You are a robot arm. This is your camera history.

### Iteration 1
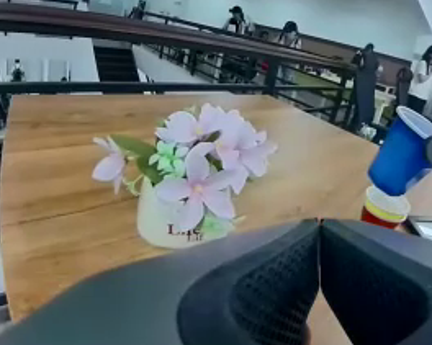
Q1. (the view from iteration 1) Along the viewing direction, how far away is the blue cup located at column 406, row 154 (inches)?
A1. That's 6.9 inches.

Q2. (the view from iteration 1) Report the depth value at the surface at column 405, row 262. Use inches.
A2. Around 2.5 inches.


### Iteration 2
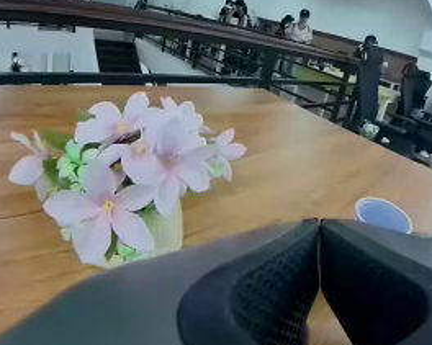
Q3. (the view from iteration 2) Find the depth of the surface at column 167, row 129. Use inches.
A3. It's about 8.0 inches away.

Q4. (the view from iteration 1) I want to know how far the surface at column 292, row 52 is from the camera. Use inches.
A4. 50.6 inches, roughly.

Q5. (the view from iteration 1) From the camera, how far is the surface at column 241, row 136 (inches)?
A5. Depth: 10.6 inches.

